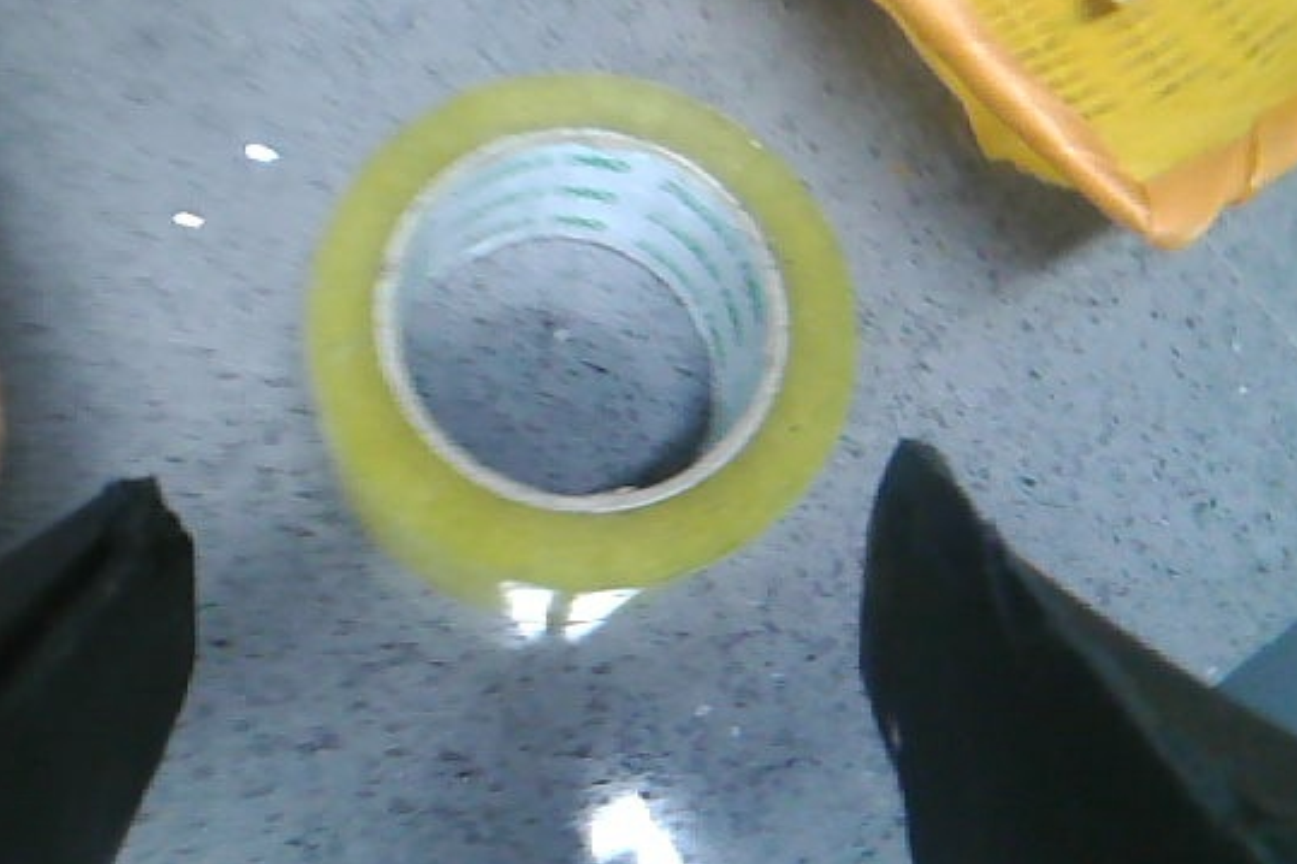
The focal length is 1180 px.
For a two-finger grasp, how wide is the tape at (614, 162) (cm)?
10.6 centimeters

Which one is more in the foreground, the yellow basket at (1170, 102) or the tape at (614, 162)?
the tape

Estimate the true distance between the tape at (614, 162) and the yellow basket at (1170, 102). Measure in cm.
15.6 centimeters

